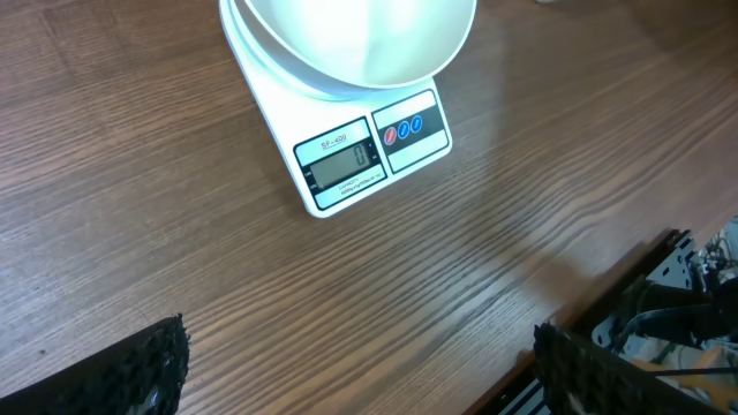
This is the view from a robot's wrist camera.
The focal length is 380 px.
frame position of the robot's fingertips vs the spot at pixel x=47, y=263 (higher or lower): lower
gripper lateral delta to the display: 1.8 centimeters left
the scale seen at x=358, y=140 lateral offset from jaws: 0.9 centimeters left
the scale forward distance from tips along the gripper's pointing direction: 22.6 centimeters
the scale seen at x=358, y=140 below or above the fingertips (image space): above
